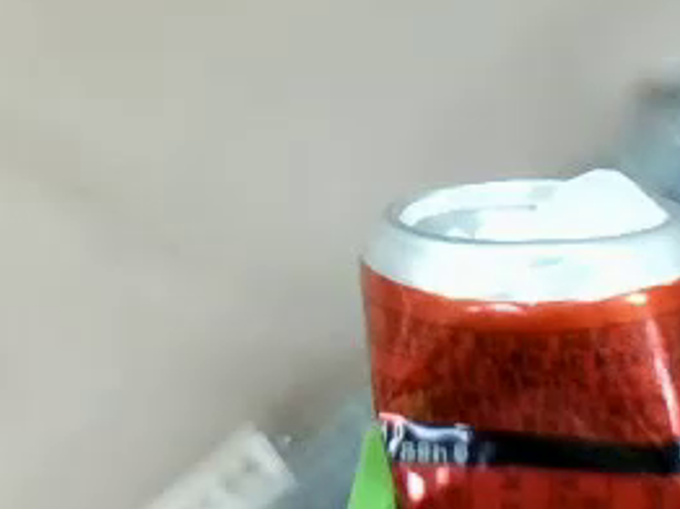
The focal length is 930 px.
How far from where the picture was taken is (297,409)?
0.394m

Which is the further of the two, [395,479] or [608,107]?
[608,107]

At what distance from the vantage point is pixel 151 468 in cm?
38.5

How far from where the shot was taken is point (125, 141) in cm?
40.5

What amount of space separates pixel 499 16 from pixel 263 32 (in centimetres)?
11.2

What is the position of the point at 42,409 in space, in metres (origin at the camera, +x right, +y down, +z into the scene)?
(-0.128, 0.066, 0.385)

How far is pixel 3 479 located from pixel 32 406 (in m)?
0.034

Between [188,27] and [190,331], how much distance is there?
13.7cm

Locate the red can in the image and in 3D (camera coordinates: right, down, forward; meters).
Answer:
[541, 458], at (0.026, 0.027, 0.119)

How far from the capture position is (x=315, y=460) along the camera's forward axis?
309mm

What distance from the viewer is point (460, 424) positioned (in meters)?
0.121

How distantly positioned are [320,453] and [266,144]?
155mm

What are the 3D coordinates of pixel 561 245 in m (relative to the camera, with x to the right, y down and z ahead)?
(0.028, -0.001, 0.117)

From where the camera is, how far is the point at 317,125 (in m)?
0.413

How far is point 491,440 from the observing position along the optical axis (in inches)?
4.73

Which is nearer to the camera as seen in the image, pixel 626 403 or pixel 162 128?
pixel 626 403

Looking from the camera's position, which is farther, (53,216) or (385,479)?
(53,216)

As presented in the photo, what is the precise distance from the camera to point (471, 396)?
0.120 meters
